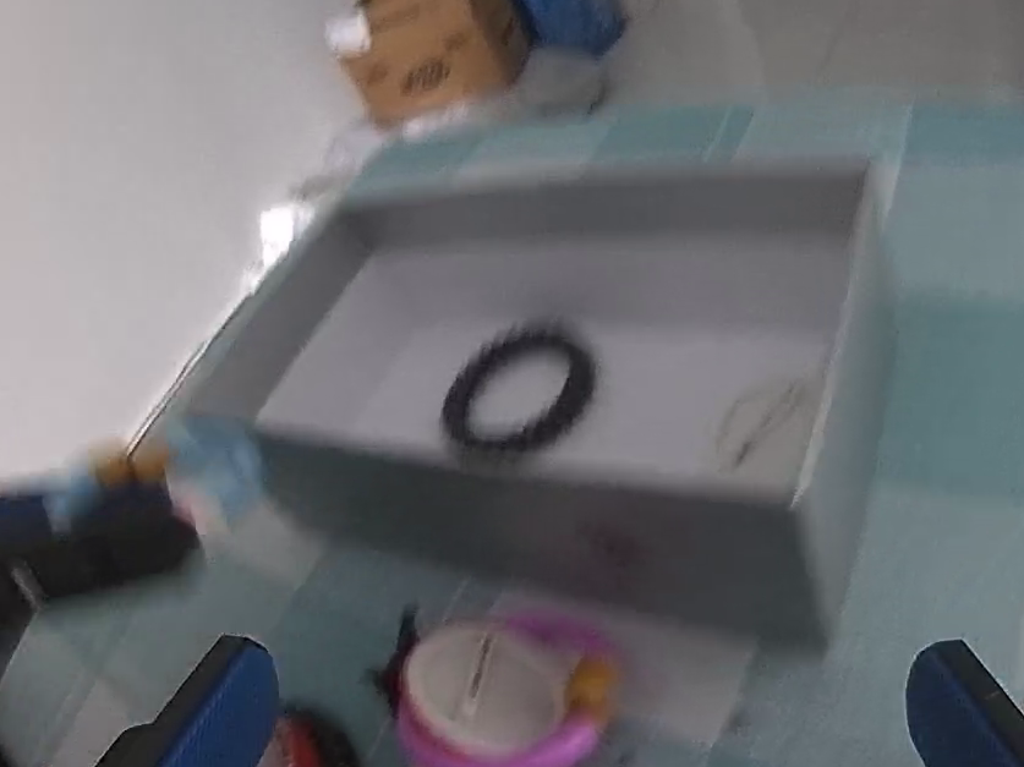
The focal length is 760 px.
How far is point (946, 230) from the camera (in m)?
0.23
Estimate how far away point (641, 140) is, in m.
0.33
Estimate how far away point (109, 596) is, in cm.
12.8
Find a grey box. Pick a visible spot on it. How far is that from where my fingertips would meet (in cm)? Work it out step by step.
Where the fingertips would meet: at (600, 634), depth ≈ 12.9 cm
Grey box: at (723, 296), depth ≈ 21.9 cm
Forward = object depth − fingertip depth = 21.9 − 12.9 = 9.0 cm
Right of the fingertips ≈ 3.7 cm
Down from the fingertips ≈ -7.5 cm
Distance = √(forward² + right² + down²) = √(9.0² + 3.7² + (-7.5)²) = 12.3 cm
